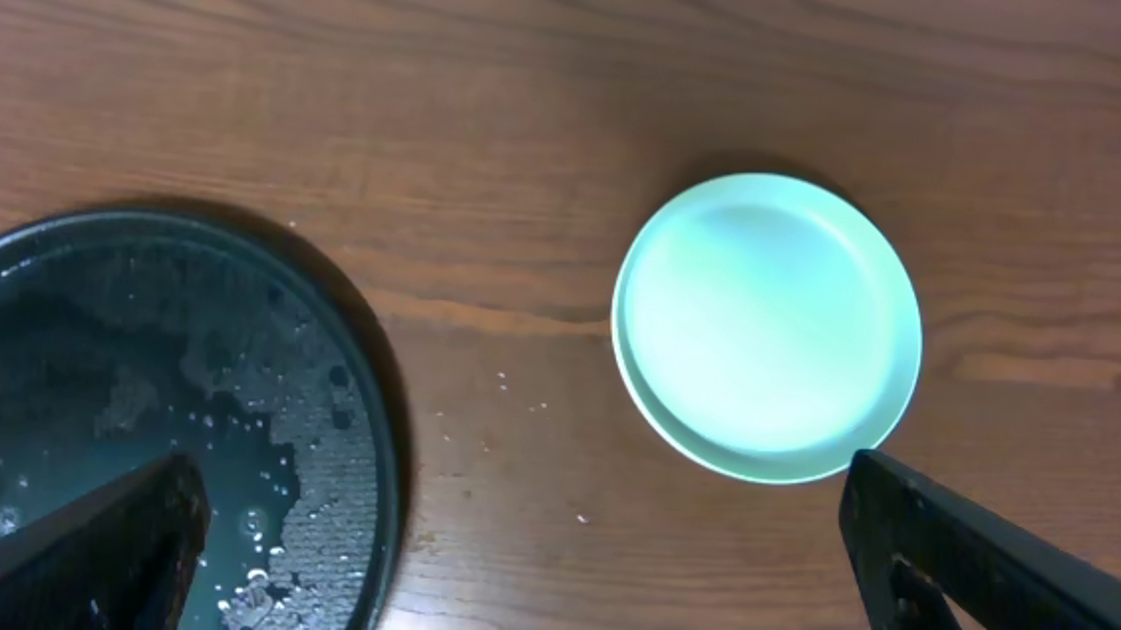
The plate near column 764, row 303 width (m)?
Around 0.193m, I'd say.
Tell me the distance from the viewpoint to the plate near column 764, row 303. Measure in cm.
Somewhere near 41.0cm.
